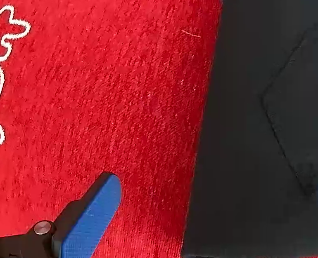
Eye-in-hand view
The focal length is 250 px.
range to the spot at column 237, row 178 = 12.0 centimetres
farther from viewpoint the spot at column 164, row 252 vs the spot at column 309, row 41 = the spot at column 164, row 252
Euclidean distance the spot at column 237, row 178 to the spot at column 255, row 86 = 4.7 centimetres
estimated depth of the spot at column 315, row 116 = 11.0 centimetres
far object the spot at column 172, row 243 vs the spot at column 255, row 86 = the spot at column 172, row 243
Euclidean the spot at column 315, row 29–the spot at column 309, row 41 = 0.9 centimetres
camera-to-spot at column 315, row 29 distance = 11.0 centimetres
